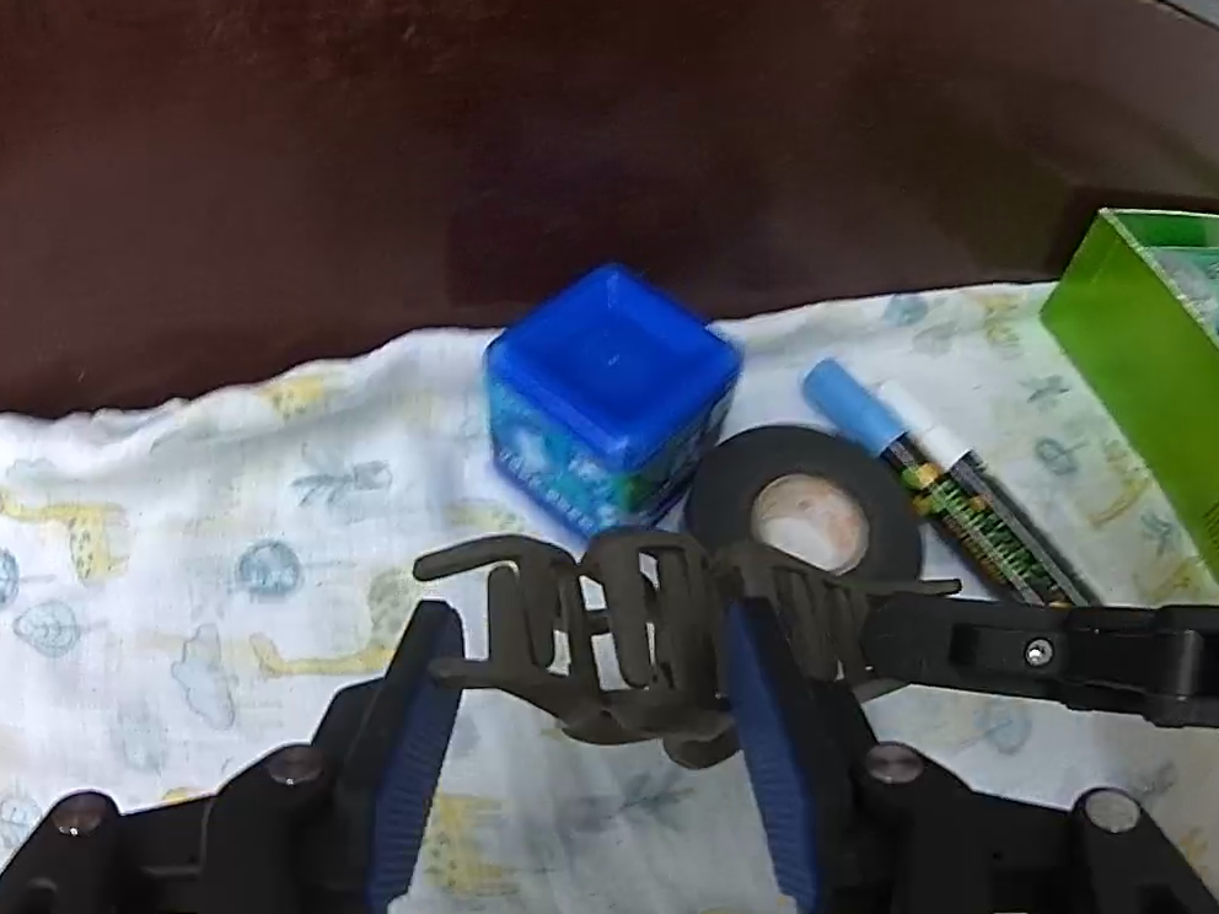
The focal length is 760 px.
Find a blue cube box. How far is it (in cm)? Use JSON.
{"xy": [610, 397], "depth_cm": 18.8}
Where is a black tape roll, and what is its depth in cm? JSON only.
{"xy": [804, 507], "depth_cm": 21.8}
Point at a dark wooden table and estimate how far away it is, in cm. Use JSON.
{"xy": [417, 121], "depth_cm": 17.7}
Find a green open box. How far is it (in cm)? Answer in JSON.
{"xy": [1197, 397], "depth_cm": 23.7}
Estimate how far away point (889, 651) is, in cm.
14.0
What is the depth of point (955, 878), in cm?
5.7
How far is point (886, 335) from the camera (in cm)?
28.5
